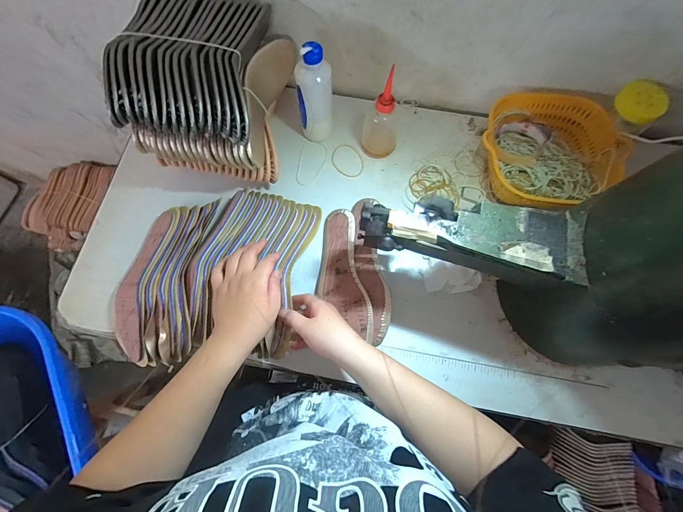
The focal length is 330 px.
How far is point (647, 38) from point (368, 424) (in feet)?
2.05

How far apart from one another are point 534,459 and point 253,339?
0.33 metres

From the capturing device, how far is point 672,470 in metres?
0.87

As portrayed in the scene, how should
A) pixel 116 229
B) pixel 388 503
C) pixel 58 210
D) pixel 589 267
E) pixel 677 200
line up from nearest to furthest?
pixel 388 503 < pixel 677 200 < pixel 589 267 < pixel 116 229 < pixel 58 210

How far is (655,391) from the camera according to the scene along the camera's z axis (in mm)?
516

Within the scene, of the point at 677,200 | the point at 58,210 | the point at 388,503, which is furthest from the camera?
the point at 58,210

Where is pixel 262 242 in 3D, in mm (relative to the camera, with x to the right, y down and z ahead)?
(-117, -20, 488)

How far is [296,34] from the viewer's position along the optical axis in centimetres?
54.4

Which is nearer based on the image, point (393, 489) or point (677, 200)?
point (393, 489)

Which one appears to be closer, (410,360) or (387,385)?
(387,385)

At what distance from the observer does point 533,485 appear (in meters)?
0.28

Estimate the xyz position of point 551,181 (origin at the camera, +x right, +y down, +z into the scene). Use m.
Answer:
(0.327, -0.117, 0.515)

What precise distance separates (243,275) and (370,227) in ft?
0.59

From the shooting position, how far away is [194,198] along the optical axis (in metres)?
0.60

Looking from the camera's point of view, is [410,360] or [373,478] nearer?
[373,478]

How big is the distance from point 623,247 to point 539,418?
0.956 feet

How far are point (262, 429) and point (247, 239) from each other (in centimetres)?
27.0

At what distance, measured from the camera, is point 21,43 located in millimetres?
664

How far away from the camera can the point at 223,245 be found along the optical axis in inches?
19.90

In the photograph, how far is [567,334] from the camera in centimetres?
46.6

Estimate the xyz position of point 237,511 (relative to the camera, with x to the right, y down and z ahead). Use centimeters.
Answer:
(-6.7, 16.5, 21.2)

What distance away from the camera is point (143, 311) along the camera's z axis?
0.47m

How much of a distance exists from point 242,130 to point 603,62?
0.55 meters
